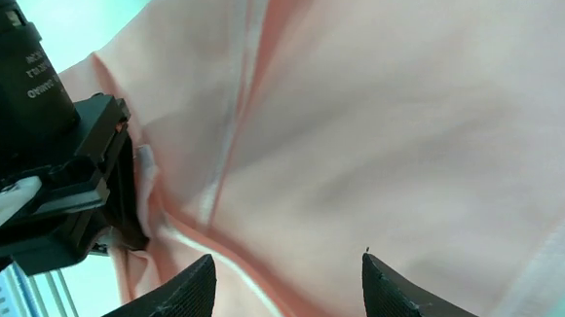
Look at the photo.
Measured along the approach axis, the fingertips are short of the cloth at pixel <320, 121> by 7.0 centimetres.
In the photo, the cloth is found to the right of the gripper.
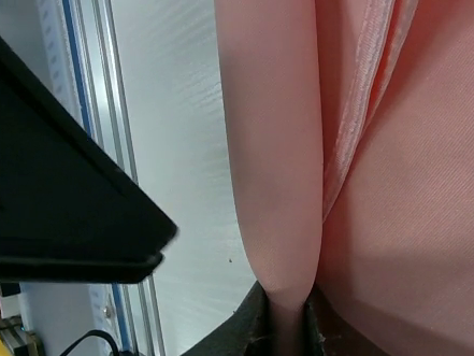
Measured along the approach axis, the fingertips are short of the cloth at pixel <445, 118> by 0.8 centimetres.
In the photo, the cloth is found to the right of the gripper.
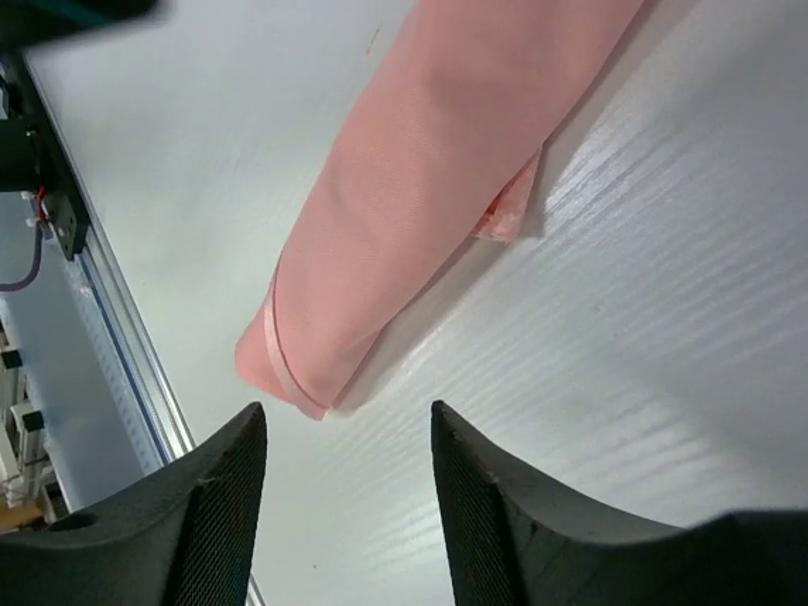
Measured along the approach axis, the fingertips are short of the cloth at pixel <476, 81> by 5.5 centimetres.
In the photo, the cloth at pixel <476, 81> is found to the right of the gripper.
